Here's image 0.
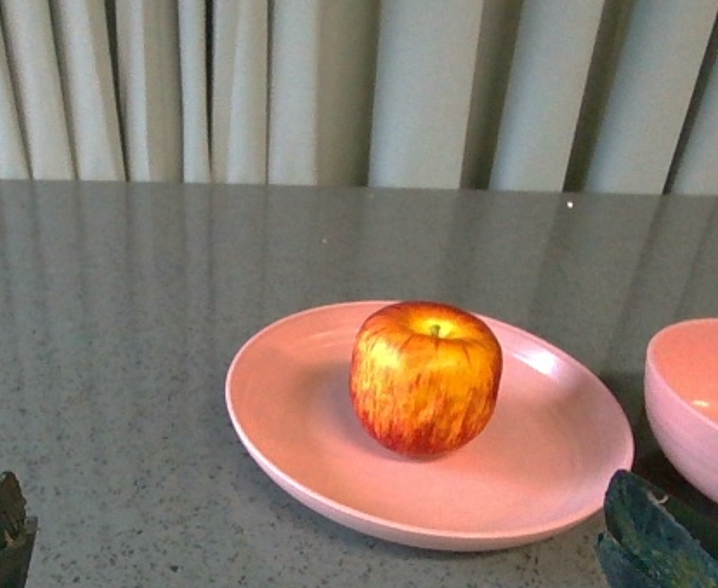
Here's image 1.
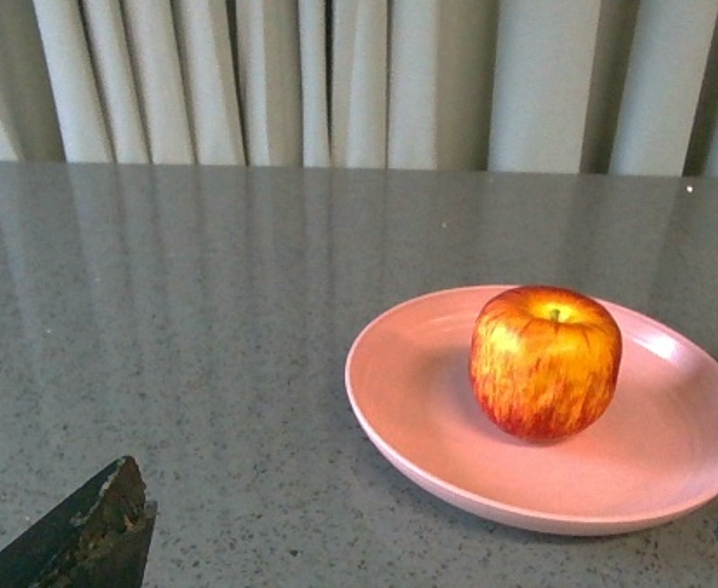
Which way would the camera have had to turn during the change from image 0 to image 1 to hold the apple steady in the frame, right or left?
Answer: right
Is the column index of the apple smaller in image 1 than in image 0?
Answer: no
